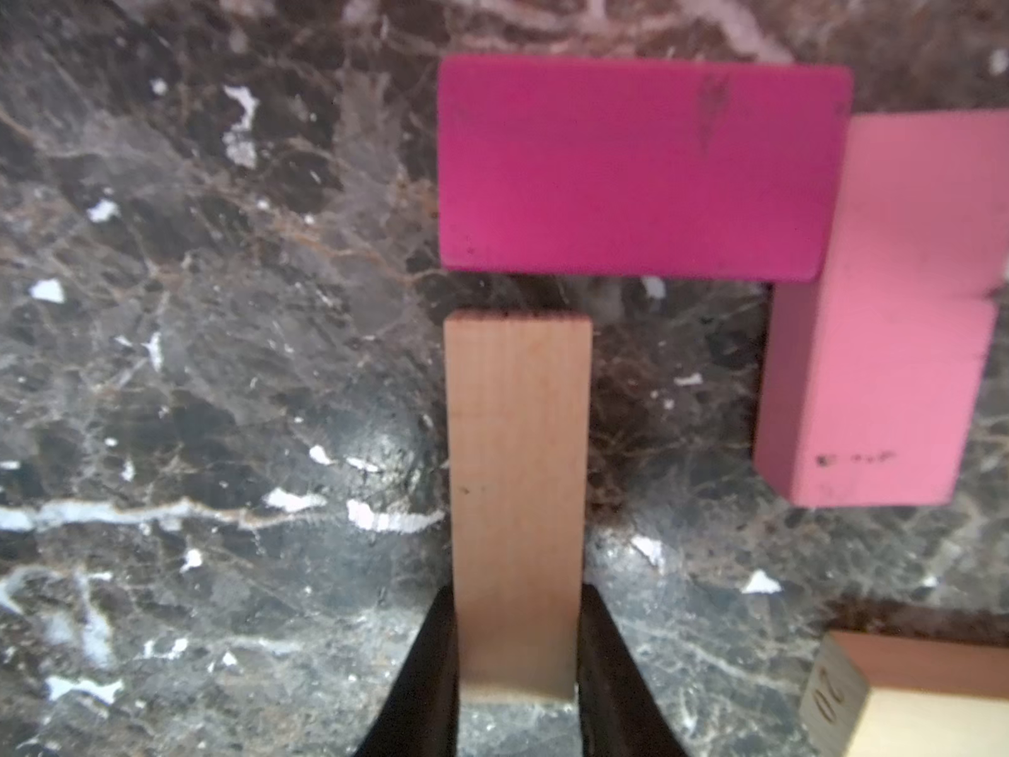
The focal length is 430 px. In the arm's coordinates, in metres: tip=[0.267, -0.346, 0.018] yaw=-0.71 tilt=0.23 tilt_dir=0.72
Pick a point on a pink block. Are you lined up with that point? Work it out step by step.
Pink block: at (878, 340)
Going straight down, the gripper lands at: (517, 607)
Error right in the picture ≈ 0.060 m
Error up in the picture ≈ 0.059 m
Picture right, in the arm's axes = (cos(yaw), sin(yaw)) = (cos(-0.71), sin(-0.71)) = (0.758, -0.652)
Picture up, in the arm's axes = (-sin(yaw), cos(yaw)) = (0.652, 0.758)
Move = error right × picture right + error up × picture up = 0.060 × (0.758, -0.652) + 0.059 × (0.652, 0.758) = (0.084, 0.006) m
Target = tip + move = (0.267, -0.346) + (0.084, 0.006) = (0.351, -0.340) m
Distance to move = √(0.084² + 0.006²) = 0.084 m
Lined up (within 0.02 m)? 0.084 ≥ 0.02, so no
